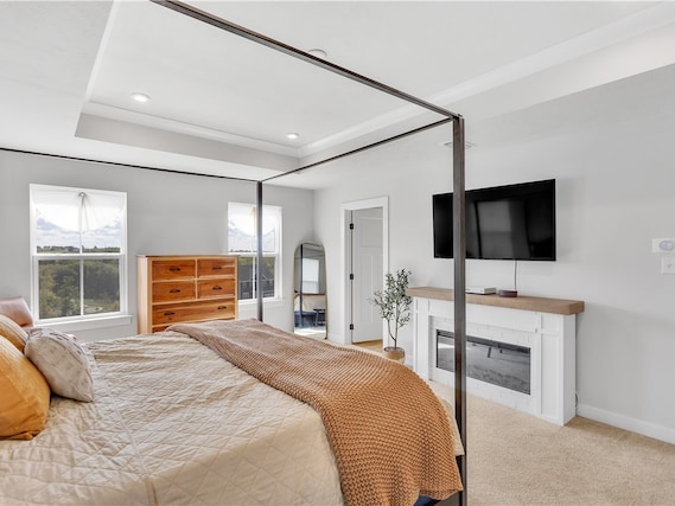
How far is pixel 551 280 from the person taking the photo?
3316 mm

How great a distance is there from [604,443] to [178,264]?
13.7 ft

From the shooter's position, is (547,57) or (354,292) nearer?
(547,57)

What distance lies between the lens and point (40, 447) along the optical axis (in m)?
1.09

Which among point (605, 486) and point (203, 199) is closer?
point (605, 486)

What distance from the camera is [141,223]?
4.34 m

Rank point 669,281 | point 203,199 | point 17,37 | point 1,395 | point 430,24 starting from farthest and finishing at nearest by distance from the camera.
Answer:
point 203,199 → point 669,281 → point 430,24 → point 17,37 → point 1,395

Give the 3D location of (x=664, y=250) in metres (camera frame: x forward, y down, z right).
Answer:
(2.70, -0.02, 2.32)

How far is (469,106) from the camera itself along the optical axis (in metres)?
2.86

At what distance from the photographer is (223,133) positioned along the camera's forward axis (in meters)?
3.89

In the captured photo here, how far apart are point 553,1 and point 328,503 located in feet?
8.25

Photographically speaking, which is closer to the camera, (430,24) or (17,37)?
(17,37)

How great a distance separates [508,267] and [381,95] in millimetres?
2000

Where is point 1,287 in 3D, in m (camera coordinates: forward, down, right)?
(3.50, 0.33, -3.19)

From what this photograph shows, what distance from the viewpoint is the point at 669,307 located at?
2.69 meters

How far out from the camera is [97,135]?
3230 millimetres

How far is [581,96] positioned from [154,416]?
2911 millimetres

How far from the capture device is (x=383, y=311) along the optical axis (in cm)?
458

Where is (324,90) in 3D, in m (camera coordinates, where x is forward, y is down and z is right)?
(2.96, -1.28, -0.11)

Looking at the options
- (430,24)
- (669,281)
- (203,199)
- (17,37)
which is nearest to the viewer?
(17,37)

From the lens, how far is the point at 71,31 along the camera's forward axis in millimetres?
1672

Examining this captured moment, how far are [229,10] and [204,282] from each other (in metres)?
3.09

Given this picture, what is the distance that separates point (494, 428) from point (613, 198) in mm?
2003
